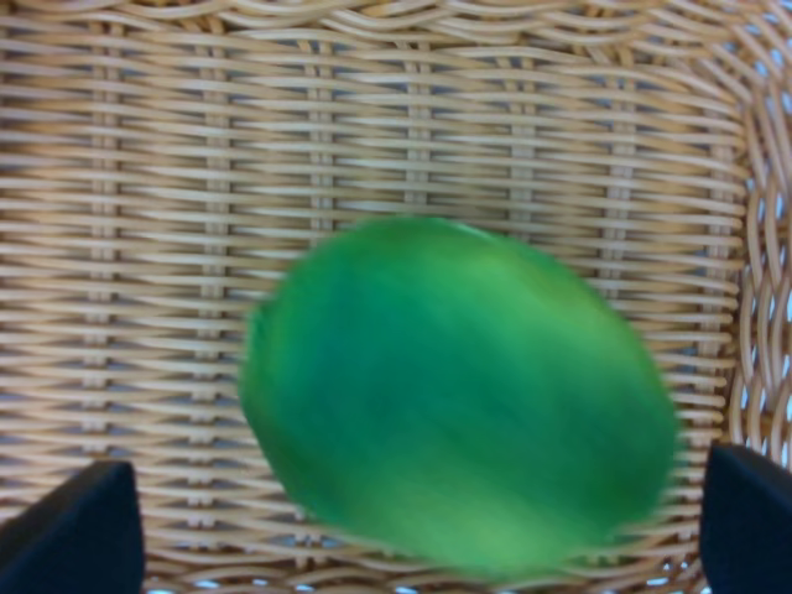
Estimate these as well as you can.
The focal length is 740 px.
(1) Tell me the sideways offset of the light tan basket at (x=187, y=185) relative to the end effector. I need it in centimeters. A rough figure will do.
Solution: left by 6 cm
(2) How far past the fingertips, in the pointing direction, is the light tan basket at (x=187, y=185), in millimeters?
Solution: about 84 mm
